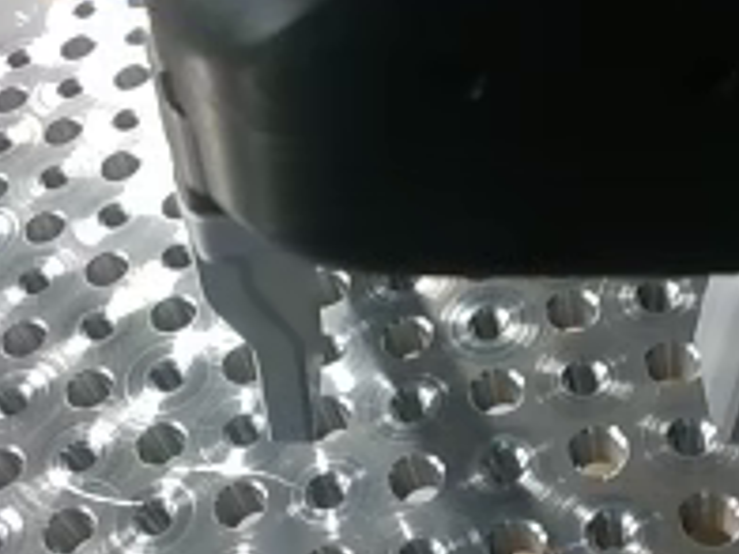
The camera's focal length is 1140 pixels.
In this picture, how far from the camera is pixel <650, 518>? -> Somewhere near 163 mm.
Taking pixel <465, 344> as the closer one, how much farther is pixel <167, 201>? -> Estimated 42 mm.
What's the range from the camera to pixel <537, 352>? -> I'd estimate 188 mm.
